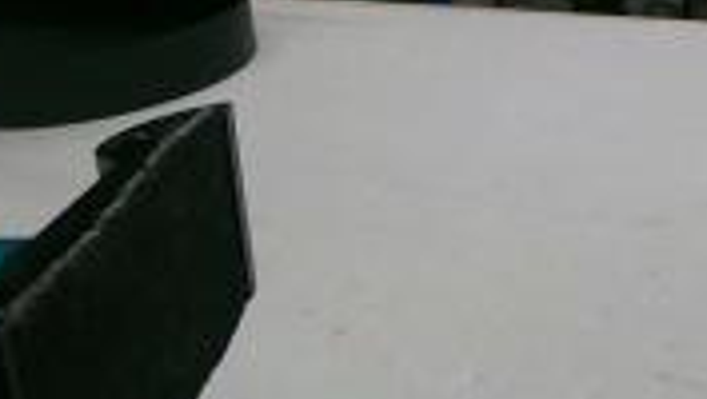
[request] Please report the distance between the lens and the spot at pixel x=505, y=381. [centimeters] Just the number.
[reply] 20.6
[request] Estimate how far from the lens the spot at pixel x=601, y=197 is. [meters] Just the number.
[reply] 0.276
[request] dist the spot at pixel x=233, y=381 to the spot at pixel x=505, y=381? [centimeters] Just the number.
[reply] 6.7
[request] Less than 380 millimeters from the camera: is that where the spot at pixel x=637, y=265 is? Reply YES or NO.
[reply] YES.
